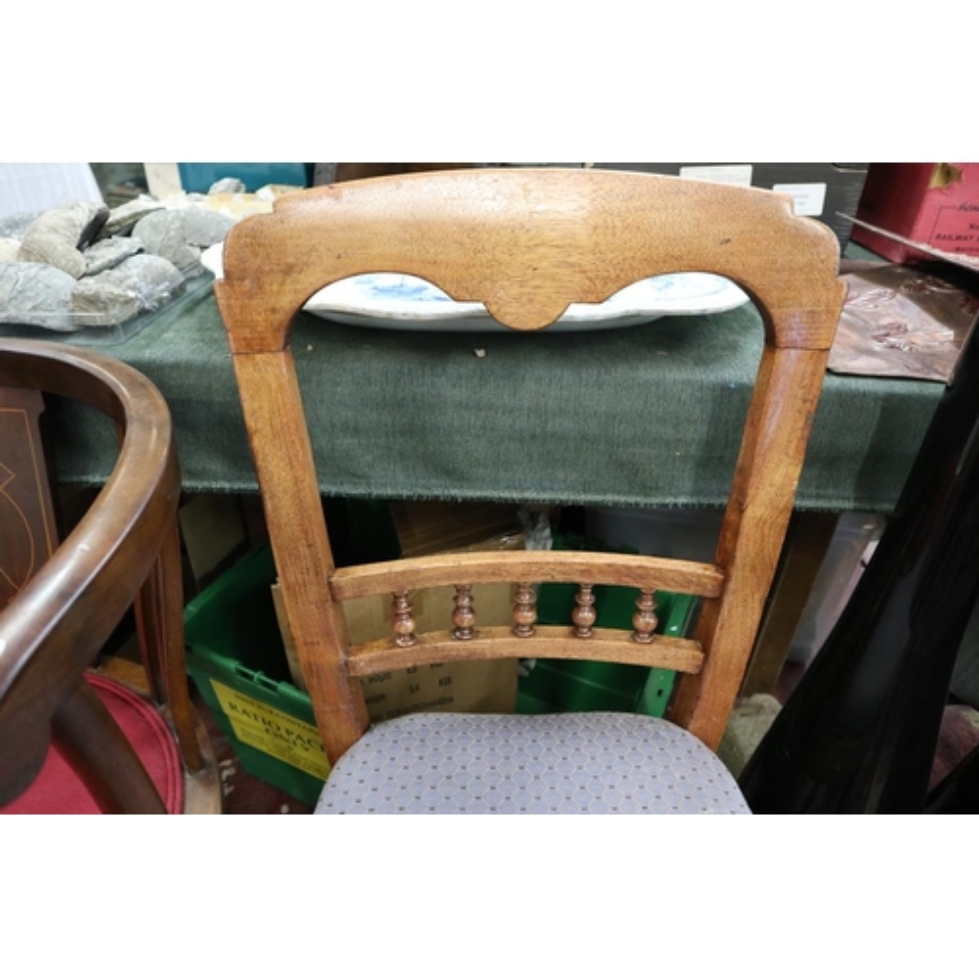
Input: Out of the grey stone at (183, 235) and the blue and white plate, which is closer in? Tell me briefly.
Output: The blue and white plate.
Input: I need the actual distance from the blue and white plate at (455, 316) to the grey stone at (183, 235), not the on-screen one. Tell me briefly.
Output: That's roughly 40.7 centimetres.
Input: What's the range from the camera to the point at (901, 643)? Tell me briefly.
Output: 73.7 centimetres.
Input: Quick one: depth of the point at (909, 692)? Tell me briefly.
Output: I'd estimate 75.3 centimetres.
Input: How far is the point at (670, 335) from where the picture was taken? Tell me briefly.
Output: It's 77.5 centimetres away.
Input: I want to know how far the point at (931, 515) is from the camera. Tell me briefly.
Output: Approximately 68.4 centimetres.
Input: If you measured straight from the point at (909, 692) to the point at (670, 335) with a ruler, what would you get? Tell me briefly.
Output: Estimated: 37.1 centimetres.
